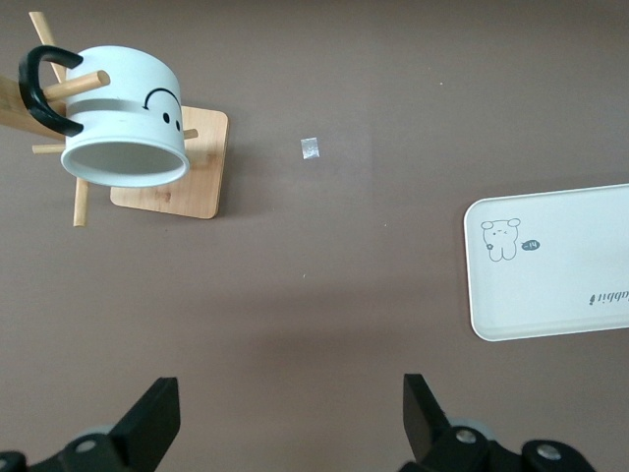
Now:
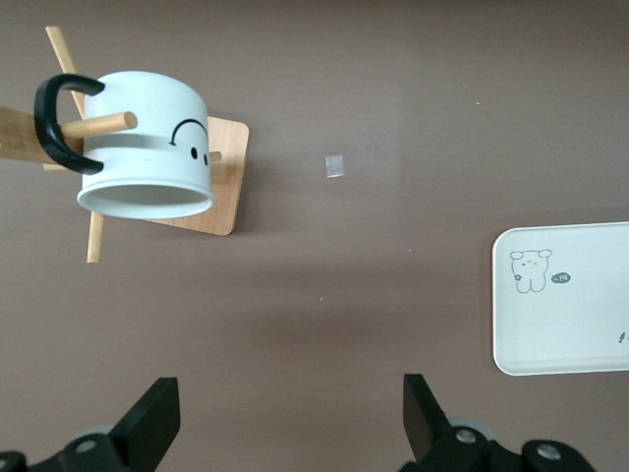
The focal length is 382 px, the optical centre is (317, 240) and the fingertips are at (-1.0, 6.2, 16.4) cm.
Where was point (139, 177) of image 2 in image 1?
[115, 135]
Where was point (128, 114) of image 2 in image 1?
[100, 72]
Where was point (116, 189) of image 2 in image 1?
[96, 149]
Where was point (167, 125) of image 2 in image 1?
[140, 92]
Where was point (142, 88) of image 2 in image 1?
[116, 60]
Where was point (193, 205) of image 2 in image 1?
[170, 172]
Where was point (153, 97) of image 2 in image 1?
[127, 68]
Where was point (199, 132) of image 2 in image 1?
[171, 100]
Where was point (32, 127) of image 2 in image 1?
[18, 92]
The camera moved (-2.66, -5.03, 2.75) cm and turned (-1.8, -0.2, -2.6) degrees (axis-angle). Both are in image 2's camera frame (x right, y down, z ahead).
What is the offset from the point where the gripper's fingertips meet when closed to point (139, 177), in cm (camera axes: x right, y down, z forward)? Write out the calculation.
Same point in image 1: (115, 135)
Lens distortion: small
Without the rotation = (115, 135) rotated by (1.8, 0.2, 2.6) degrees = (120, 113)
Parallax in y = 113 − 177 = -64 px
Pixels from centre = 113 − 240 = -127 px
Depth = (focal length × move down − pixels from centre × move ahead) ÷ parallax = (382 × (-5.03) − (-127) × 2.75) ÷ (-64) = (-1921.46 − (-349.25)) ÷ (-64) = -1572.21 ÷ (-64) = 24.6 cm
Right of the camera = (x − centre x) × depth ÷ focal length = (139 − 317) × 24.6 ÷ 382 = -11.5 cm
Down from the camera = (y − centre y) × depth ÷ focal length = (177 − 240) × 24.6 ÷ 382 = -4.1 cm
Offset = (right, down, depth) − fingertips = (-11.5, -4.1, 24.6) − (-1.0, 6.2, 16.4) = (-10.5, -10.3, 8.2) cm
Would the fingertips close on that exact spot? no
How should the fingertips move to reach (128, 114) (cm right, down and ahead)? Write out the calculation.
Same point in image 1: (100, 72)
Lens distortion: small
Without the rotation = (100, 72) rotated by (1.8, 0.2, 2.6) degrees = (107, 48)
Parallax in y = 48 − 114 = -66 px
Pixels from centre = 48 − 240 = -192 px
Depth = (focal length × move down − pixels from centre × move ahead) ÷ parallax = (382 × (-5.03) − (-192) × 2.75) ÷ (-66) = (-1921.46 − (-528)) ÷ (-66) = -1393.46 ÷ (-66) = 21.1 cm
Right of the camera ≈ -10.6 cm
Down from the camera ≈ -7.0 cm
Offset = (right, down, depth) − fingertips = (-10.6, -7.0, 21.1) − (-1.0, 6.2, 16.4) = (-9.6, -13.2, 4.7) cm
Would the fingertips close on that exact spot? no
